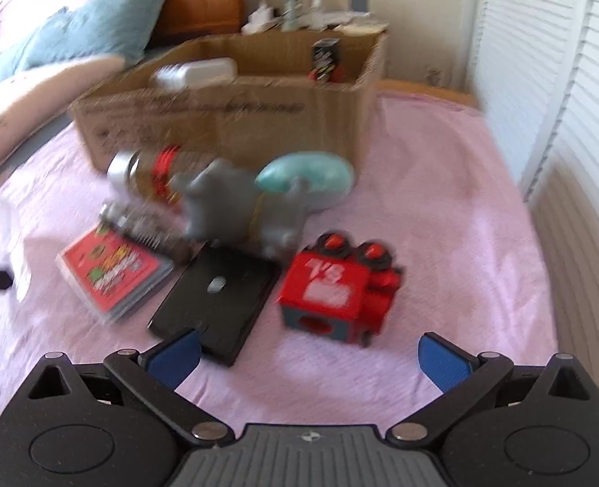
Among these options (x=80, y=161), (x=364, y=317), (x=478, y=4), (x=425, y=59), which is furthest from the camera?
(x=425, y=59)

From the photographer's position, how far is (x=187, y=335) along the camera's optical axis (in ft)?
0.383

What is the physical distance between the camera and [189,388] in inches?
5.58

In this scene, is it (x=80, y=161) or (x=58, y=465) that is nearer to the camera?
(x=58, y=465)

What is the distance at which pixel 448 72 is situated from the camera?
110.2 centimetres

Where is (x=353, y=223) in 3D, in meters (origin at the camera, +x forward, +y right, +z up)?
(0.215, 0.035, 0.013)

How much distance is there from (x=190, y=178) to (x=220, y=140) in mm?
68

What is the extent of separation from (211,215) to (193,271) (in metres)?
0.035

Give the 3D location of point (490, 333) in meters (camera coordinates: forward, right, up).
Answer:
(0.150, 0.098, -0.046)

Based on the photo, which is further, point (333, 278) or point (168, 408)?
point (333, 278)

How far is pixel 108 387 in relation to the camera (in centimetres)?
7.6

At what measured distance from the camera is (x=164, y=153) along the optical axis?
209 millimetres

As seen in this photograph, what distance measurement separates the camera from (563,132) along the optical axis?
1.289 feet

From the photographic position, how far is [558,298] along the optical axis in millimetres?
385

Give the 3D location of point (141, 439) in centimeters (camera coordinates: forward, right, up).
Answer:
(5.0, -3.0, -3.6)

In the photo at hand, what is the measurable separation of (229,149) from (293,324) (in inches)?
5.30

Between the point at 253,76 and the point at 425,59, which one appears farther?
the point at 425,59

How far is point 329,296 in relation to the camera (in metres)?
0.145

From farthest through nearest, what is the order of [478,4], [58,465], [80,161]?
[478,4]
[80,161]
[58,465]

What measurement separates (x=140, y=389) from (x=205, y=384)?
0.082 metres

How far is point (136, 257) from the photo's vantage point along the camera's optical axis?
0.189 meters

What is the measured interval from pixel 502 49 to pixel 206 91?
917 mm

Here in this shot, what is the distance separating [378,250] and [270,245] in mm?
54
